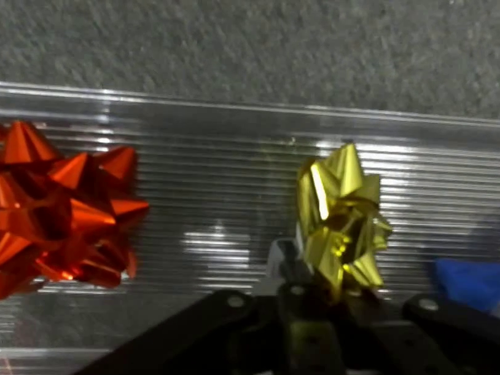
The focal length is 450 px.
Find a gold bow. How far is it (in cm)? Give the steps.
Location: (341, 222)
Edge pixels: (325, 158), (357, 289)
Span in the image = sqrt((357 - 325)^2 + (289 - 158)^2) = 135 px
Physical span ≈ 4.2 cm
Depth = focal length * physical span / span in the image = 450 * 4.2 / 135 = 14.0 cm
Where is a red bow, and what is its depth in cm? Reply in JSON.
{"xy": [34, 215], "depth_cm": 13.8}
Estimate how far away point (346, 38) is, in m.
0.16
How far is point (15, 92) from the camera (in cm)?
15.4
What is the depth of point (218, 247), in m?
0.18
